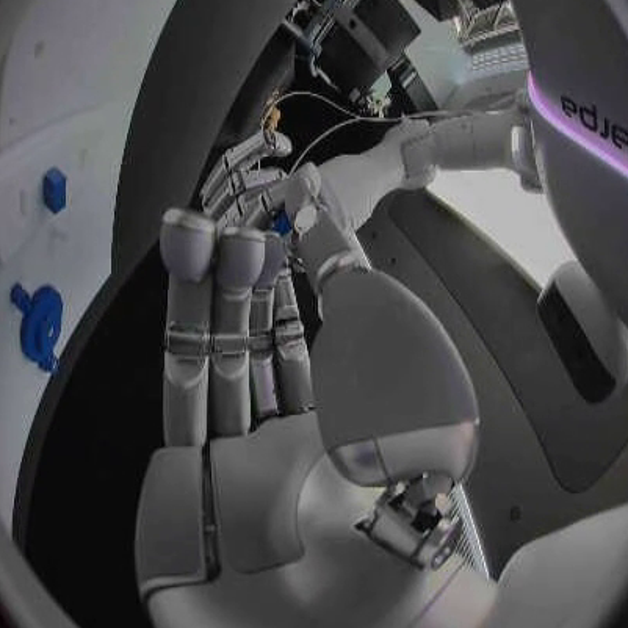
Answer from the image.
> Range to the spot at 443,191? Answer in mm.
That's 1722mm.
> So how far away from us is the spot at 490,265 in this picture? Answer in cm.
Estimated at 127.3cm.
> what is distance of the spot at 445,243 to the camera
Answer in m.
1.660m or so.
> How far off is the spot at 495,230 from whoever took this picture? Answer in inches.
Roughly 48.7in from the viewpoint.
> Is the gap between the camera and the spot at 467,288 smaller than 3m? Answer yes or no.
yes
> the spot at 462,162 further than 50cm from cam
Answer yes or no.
no
